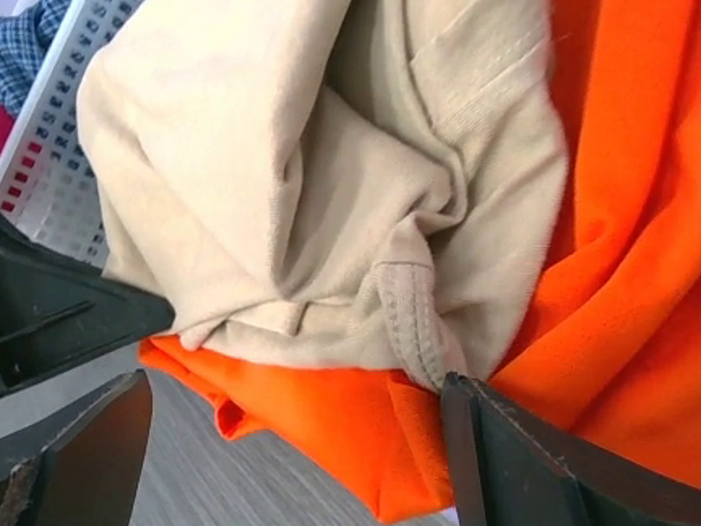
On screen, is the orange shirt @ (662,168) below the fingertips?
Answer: No
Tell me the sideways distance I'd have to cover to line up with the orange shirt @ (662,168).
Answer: 3.1 inches to the right
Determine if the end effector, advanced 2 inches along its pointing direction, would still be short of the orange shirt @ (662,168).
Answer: No
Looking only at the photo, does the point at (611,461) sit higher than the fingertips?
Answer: No
